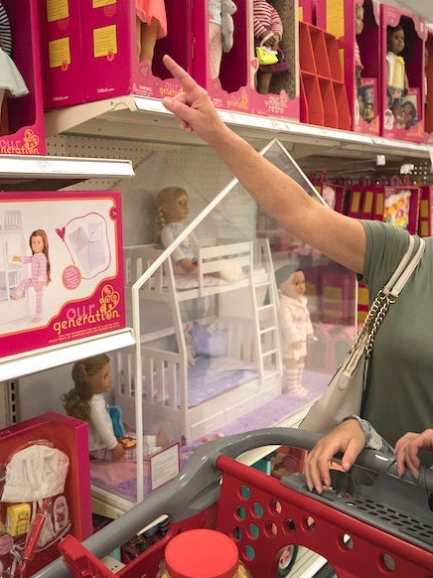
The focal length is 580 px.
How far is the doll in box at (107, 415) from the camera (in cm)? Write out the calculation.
Edges: (78, 361), (145, 454)
Actual size: about 33.2 cm
Apparent size = sqrt((145 - 78)^2 + (454 - 361)^2) = 115 px
Distance from the camera = focal length * actual size / apparent size = 580 * 33.2 / 115 = 167.4 cm
